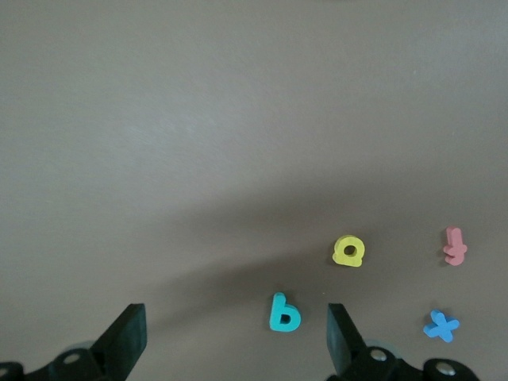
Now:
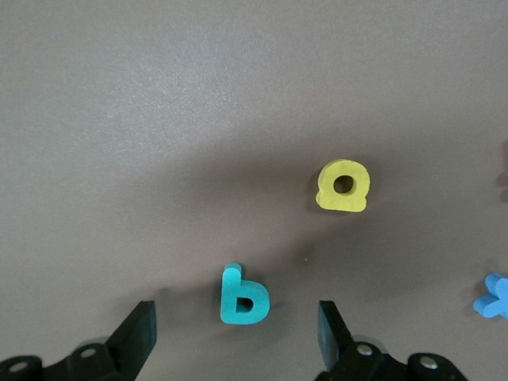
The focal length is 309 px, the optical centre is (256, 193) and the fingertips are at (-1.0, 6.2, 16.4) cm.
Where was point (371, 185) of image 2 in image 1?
[365, 251]
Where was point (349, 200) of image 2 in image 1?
[352, 259]
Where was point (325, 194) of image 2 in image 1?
[338, 255]
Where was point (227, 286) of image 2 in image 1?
[276, 306]
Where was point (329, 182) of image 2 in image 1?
[341, 249]
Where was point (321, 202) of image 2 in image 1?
[336, 259]
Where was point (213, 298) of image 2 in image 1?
[265, 313]
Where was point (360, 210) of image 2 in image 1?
[358, 266]
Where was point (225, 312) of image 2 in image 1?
[273, 323]
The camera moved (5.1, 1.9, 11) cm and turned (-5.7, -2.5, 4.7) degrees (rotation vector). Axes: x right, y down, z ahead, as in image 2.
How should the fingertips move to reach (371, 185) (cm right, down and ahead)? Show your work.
In image 1: (365, 251)
Lens distortion: small
With the camera's turn undone = (365, 251) rotated by (5.7, 2.5, -4.7) degrees = (382, 211)
Parallax in y = 211 - 185 = 26 px
Pixels from centre = 211 - 193 = 18 px
Depth = (focal length × move down - pixels from centre × move ahead) / parallax = (309 × 1.9 - 18 × 11) / 26 = (587.1 - 198) / 26 = 389.1 / 26 = 15.0 cm
Right of the camera = (x - centre x) × depth / focal length = (371 - 256) × 15.0 / 309 = 5.6 cm
Down from the camera = (y - centre y) × depth / focal length = (185 - 193) × 15.0 / 309 = -0.4 cm
From the fingertips = (right, down, depth) - fingertips = (5.6, -0.4, 15.0) - (-1.0, 6.2, 16.4) = (6.6, -6.6, -1.4) cm
Between the fingers? no
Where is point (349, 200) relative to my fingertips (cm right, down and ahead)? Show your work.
In image 1: (352, 259)
Lens distortion: small, but there's too little parallax to triangulate reliably
Depth by eye ≈ 15.3 cm
Right of the camera = (x - centre x) × depth / focal length = (349 - 256) × 15.3 / 309 = 4.6 cm
Down from the camera = (y - centre y) × depth / focal length = (200 - 193) × 15.3 / 309 = 0.3 cm
From the fingertips = (right, down, depth) - fingertips = (4.6, 0.3, 15.3) - (-1.0, 6.2, 16.4) = (5.6, -5.9, -1.1) cm
Between the fingers? no
